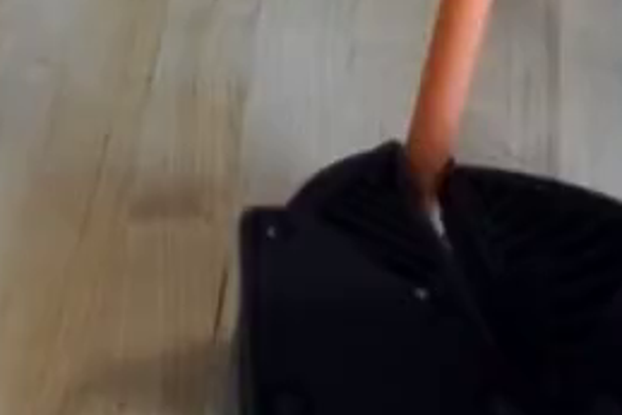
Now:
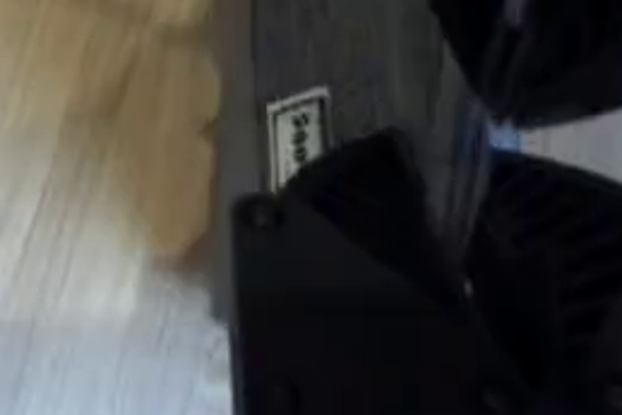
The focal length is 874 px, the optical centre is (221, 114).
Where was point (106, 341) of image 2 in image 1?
out of view
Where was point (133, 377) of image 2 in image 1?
out of view
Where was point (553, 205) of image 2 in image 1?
on the gripper
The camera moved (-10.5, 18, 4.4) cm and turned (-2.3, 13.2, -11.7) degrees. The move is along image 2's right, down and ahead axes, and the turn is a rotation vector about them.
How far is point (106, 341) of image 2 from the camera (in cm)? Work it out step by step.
Match in image 1: out of view, so can't triangulate
Estimated depth ≈ 24.9 cm
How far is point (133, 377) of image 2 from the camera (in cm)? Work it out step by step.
Match in image 1: out of view, so can't triangulate
Estimated depth ≈ 24.7 cm
